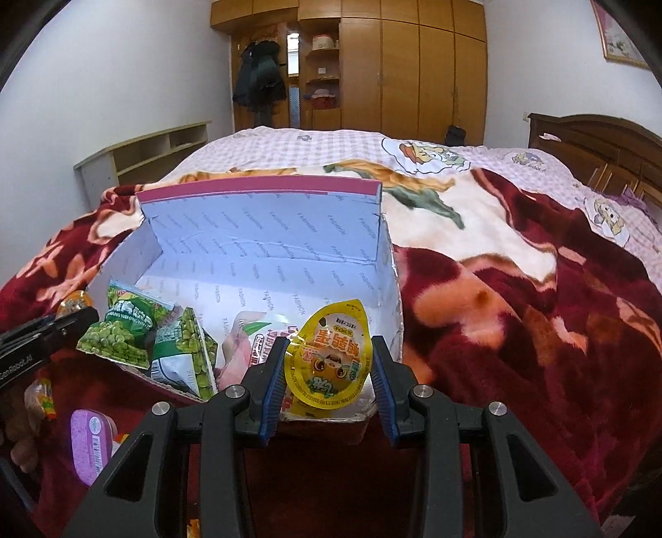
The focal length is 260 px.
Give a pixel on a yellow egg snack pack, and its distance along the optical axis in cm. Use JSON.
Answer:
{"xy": [329, 360], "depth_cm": 10.4}

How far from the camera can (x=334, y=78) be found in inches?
89.40

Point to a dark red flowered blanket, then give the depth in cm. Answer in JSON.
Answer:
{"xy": [517, 323], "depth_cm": 14.6}

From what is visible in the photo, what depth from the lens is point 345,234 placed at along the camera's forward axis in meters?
0.218

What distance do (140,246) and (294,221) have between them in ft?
0.656

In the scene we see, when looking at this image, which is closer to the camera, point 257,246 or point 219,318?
point 219,318

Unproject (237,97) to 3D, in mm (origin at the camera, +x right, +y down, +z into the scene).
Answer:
(-1186, -2317, 2517)

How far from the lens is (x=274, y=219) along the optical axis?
22.2 centimetres

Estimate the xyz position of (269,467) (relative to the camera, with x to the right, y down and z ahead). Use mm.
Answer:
(-33, 103, 109)

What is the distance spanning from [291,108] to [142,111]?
1.831 metres

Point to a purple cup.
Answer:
[91,439]

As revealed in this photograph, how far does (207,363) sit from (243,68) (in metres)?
3.508

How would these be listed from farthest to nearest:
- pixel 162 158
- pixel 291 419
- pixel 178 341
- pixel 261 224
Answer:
pixel 162 158
pixel 261 224
pixel 178 341
pixel 291 419

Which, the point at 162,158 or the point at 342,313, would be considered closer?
the point at 342,313

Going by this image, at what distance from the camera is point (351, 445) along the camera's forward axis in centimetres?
12.0

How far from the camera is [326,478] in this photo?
4.07 inches

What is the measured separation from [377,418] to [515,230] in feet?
1.457

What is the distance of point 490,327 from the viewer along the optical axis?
0.148 metres

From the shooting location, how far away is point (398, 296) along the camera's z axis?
0.139 m

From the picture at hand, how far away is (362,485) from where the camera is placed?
0.099 metres
